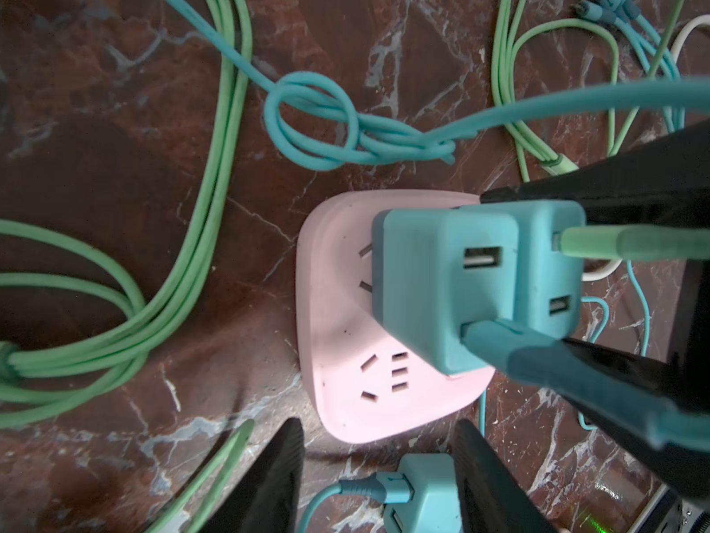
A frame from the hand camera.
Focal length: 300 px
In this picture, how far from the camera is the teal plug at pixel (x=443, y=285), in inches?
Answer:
2.8in
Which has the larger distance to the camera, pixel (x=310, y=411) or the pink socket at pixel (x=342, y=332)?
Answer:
pixel (x=310, y=411)
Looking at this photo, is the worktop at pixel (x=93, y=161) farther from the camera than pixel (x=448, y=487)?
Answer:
no
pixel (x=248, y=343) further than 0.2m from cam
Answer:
no
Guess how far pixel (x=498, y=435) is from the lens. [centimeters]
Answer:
20.2cm
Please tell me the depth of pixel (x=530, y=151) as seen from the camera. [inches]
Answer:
6.7in
